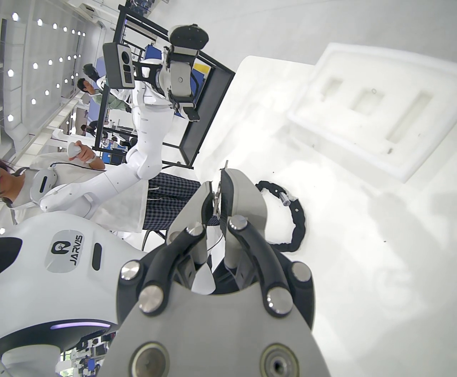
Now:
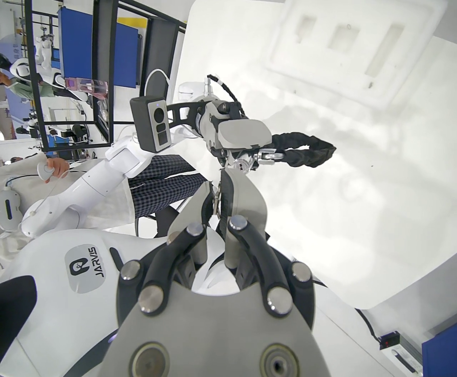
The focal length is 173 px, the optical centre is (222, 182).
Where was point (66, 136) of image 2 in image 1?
[123, 145]
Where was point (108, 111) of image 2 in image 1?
hidden
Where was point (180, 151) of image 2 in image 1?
[202, 178]
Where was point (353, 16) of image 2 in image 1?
[379, 83]
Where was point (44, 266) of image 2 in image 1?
[34, 236]
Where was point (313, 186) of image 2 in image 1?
[316, 247]
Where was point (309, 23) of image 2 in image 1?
[336, 85]
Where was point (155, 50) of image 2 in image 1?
[210, 92]
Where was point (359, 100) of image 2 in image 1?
[375, 164]
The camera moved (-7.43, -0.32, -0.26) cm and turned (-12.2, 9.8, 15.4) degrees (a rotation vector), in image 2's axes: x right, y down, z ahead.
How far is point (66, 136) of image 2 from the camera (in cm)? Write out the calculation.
Match in image 1: (123, 145)
Lens distortion: too large to triangulate
Depth ≈ 392.1 cm
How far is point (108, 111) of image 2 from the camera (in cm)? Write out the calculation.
Match in image 1: hidden, so can't triangulate
Depth ≈ 96.0 cm
